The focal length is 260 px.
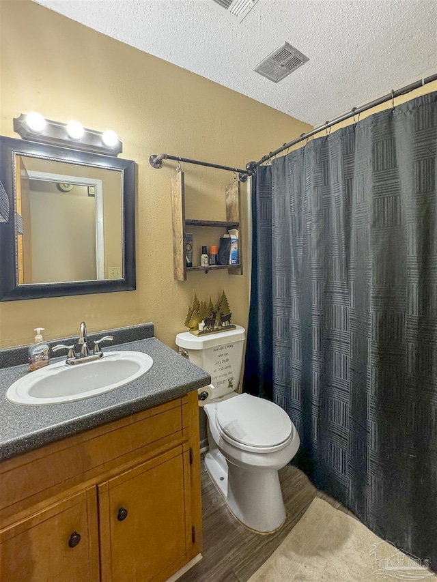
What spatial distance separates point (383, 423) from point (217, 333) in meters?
0.92

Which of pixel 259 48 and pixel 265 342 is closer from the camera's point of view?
pixel 259 48

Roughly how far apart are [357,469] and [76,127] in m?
2.13

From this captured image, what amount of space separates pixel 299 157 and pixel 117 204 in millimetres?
1047

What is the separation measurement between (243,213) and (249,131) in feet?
1.86

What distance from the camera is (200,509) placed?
107 centimetres

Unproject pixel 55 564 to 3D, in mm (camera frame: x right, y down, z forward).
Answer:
(-477, 801, 774)

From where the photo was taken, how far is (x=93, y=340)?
1.31m

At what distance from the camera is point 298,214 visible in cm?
156

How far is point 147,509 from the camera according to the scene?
3.07 feet

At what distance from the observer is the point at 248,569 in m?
1.13

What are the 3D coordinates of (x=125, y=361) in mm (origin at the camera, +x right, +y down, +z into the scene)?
(-430, 327, 1220)

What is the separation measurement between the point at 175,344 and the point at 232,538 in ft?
3.19

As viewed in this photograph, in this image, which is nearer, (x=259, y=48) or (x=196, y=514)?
(x=196, y=514)

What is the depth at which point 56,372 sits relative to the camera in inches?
43.0

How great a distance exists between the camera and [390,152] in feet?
3.67

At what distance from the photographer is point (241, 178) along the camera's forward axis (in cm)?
184

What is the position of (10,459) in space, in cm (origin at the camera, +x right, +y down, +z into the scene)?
(-54, 44, 69)

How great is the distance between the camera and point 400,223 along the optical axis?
1112mm

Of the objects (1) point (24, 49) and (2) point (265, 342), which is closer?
(1) point (24, 49)

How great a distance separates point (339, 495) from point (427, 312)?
108 cm
